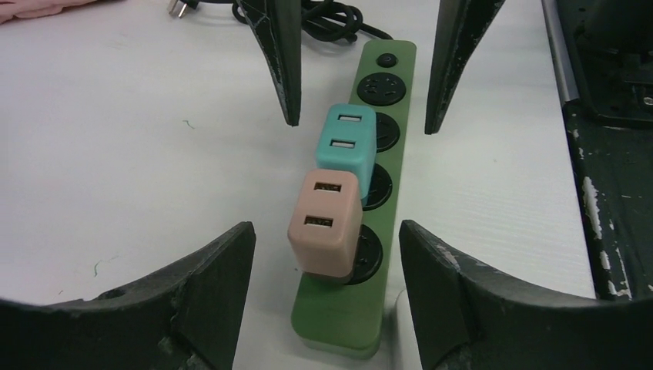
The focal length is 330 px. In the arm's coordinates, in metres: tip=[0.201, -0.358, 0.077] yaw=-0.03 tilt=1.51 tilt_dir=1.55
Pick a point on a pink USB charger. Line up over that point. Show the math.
Pink USB charger: pixel (325, 220)
Where the gripper would land: (327, 227)
Offset right in the picture ≈ 0.000 m
Offset up in the picture ≈ 0.000 m
Picture right, in the arm's axes = (cos(yaw), sin(yaw)) = (cos(-0.03), sin(-0.03)) = (1.000, -0.030)
Picture up, in the arm's axes = (-sin(yaw), cos(yaw)) = (0.030, 1.000)
Move = offset right * picture right + offset up * picture up = 0.000 * (1.000, -0.030) + 0.000 * (0.030, 1.000) = (0.000, 0.000) m
Goal = tip + move = (0.201, -0.358) + (0.000, 0.000) = (0.201, -0.358) m
Length of the move = sqrt(0.000^2 + 0.000^2) = 0.000 m
Lined up to begin with (within 0.02 m)? 0.000 < 0.02, so yes
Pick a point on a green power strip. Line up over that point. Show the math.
Green power strip: pixel (339, 324)
Where the gripper would land: (327, 227)
Offset right in the picture ≈ 0.001 m
Offset up in the picture ≈ -0.032 m
Picture right, in the arm's axes = (cos(yaw), sin(yaw)) = (cos(-0.03), sin(-0.03)) = (1.000, -0.030)
Picture up, in the arm's axes = (-sin(yaw), cos(yaw)) = (0.030, 1.000)
Move = offset right * picture right + offset up * picture up = 0.001 * (1.000, -0.030) + (-0.032) * (0.030, 1.000) = (0.000, -0.032) m
Goal = tip + move = (0.201, -0.358) + (0.000, -0.032) = (0.201, -0.390) m
Length of the move = sqrt(0.000^2 + (-0.032)^2) = 0.032 m
Lined up to begin with (within 0.02 m)? 0.032 >= 0.02, so no
